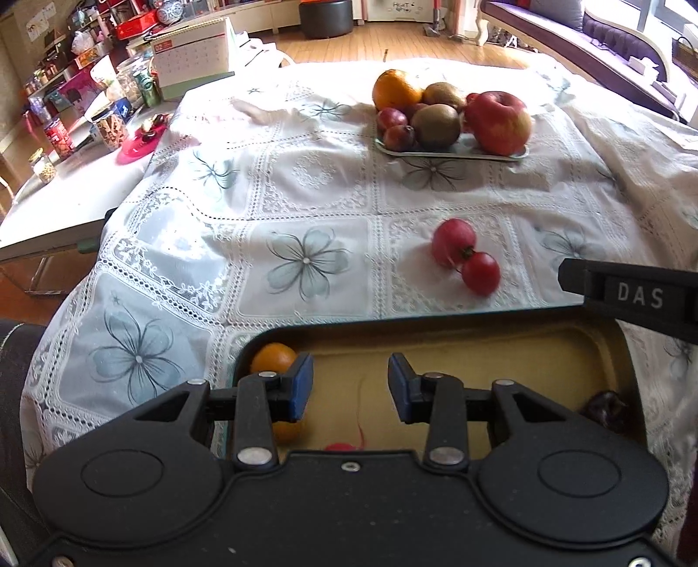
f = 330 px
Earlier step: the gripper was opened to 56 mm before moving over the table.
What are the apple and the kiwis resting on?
They are resting on a small tray near the back of the table.
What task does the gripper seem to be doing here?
Sorting or moving fruit and vegetables
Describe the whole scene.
A black two-fingered gripper is held over a table covered with a pale floral cloth, with produce spread across it. Behind the table is a room with a wooden floor, a purple couch and a cluttered white table on the left.
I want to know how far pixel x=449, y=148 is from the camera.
343mm
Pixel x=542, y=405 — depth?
75mm
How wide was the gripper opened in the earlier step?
56 mm
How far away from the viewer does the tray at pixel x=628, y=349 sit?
182mm
